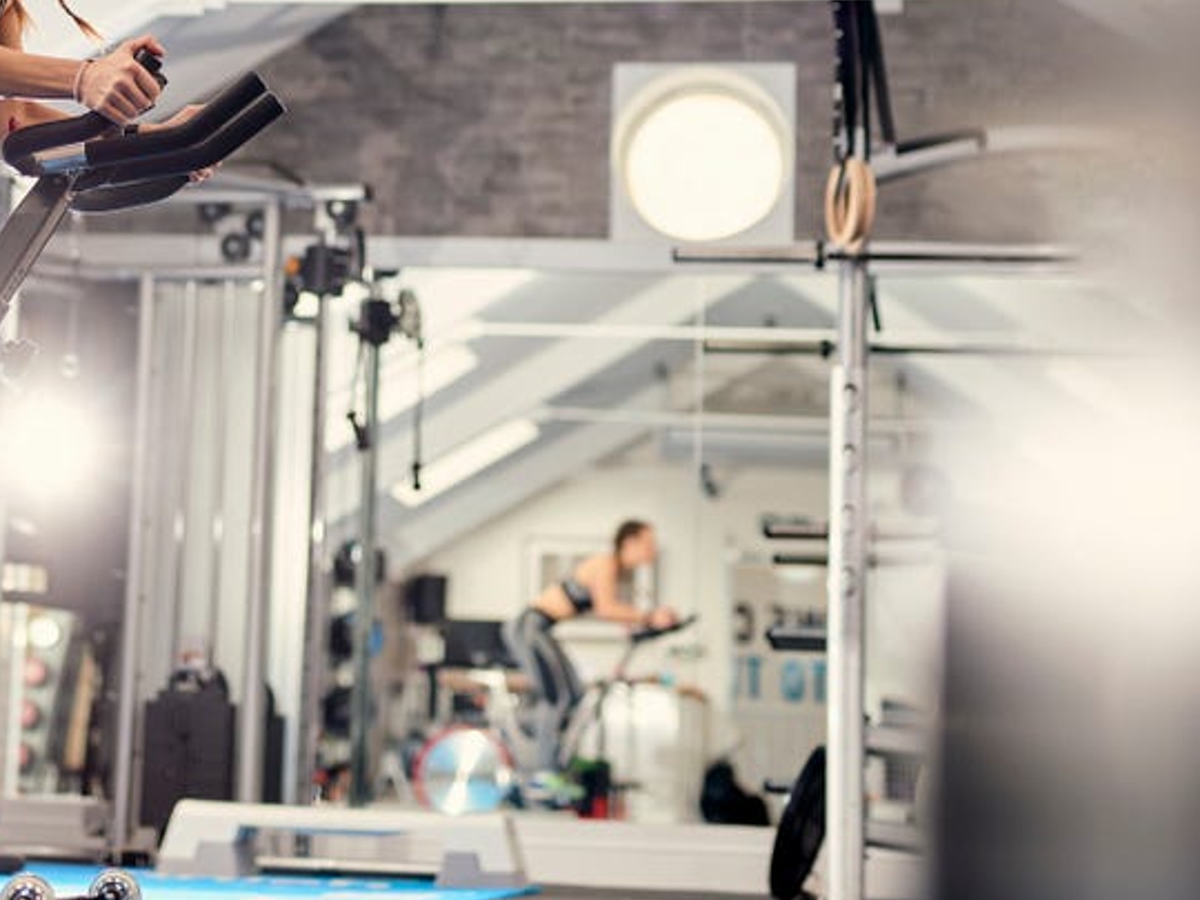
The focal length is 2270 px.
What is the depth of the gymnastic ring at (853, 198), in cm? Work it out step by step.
Edge pixels: (853, 156), (848, 253)
True span ≈ 26.9 cm
Apparent span = √((853 - 848)² + (253 - 156)²) = 97 px
Distance from the camera = focal length × true span / apparent span = 2270 × 26.9 / 97 = 629.5 cm
